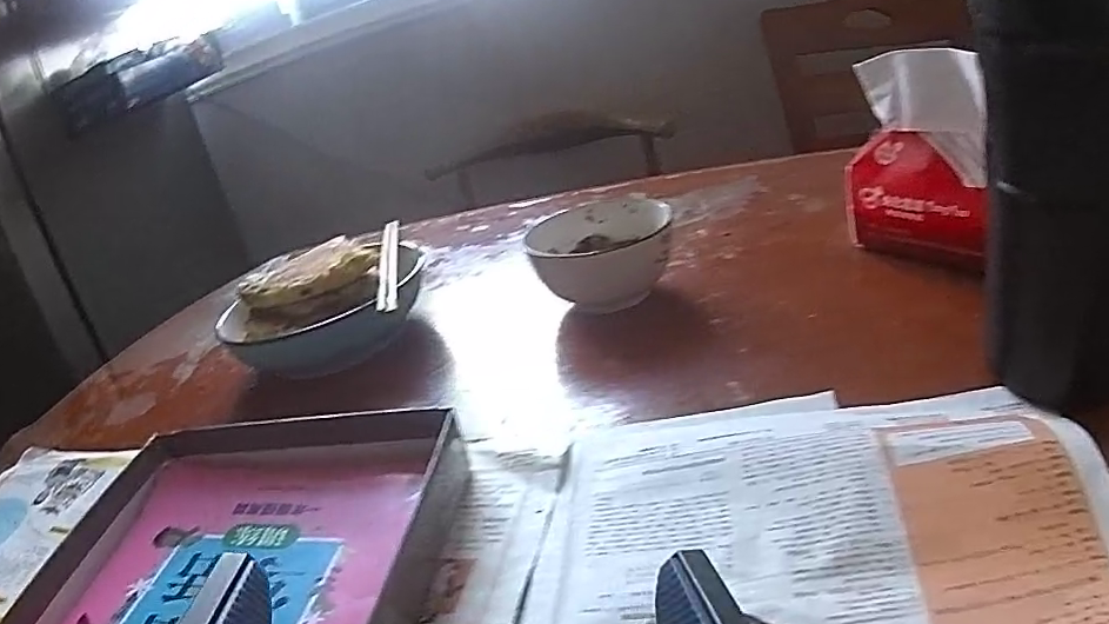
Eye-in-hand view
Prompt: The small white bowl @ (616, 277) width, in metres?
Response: 0.098 m.

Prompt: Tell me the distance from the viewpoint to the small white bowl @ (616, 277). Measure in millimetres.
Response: 495 mm.

